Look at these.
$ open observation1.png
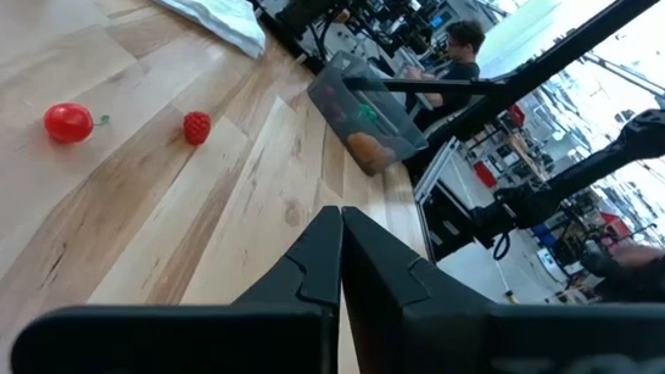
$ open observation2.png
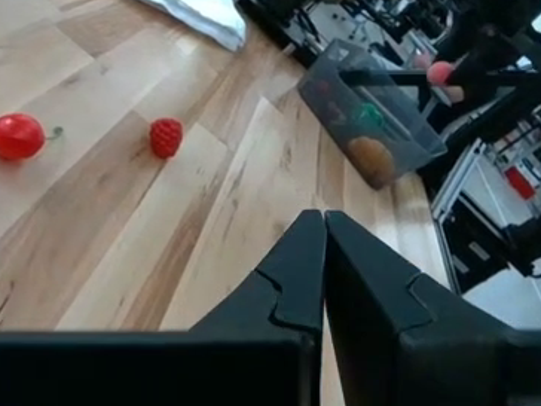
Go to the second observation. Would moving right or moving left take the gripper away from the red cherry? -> right
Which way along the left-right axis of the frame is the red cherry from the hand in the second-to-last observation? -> left
